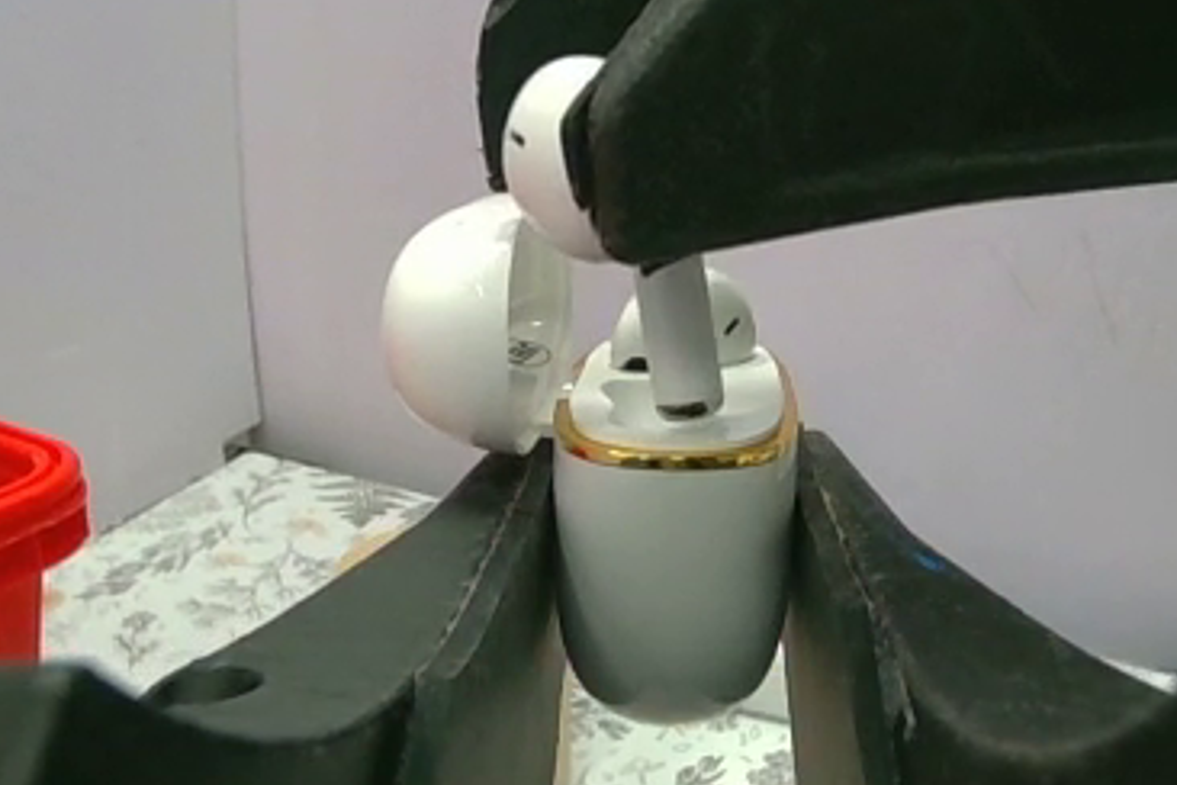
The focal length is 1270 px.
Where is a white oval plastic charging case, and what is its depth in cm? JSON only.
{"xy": [673, 509], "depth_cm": 11.5}
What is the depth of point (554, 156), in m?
0.096
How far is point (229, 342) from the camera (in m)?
0.914
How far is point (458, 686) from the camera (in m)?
0.078
